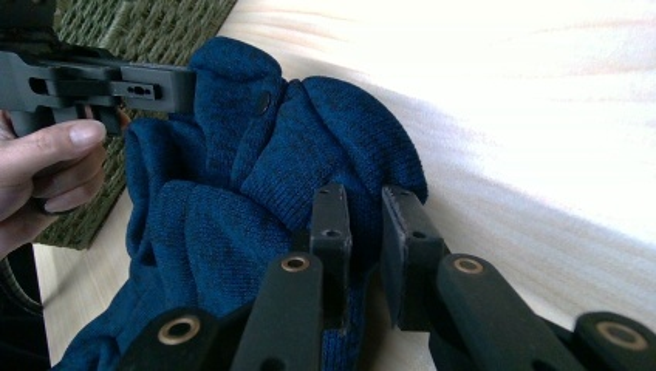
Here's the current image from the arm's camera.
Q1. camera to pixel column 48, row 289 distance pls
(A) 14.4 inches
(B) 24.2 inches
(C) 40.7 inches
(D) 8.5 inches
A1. (A) 14.4 inches

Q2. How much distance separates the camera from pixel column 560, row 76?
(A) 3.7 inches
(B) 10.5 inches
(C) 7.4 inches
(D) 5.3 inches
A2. (D) 5.3 inches

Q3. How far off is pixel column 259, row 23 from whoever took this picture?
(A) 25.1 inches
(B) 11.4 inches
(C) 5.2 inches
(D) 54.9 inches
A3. (B) 11.4 inches

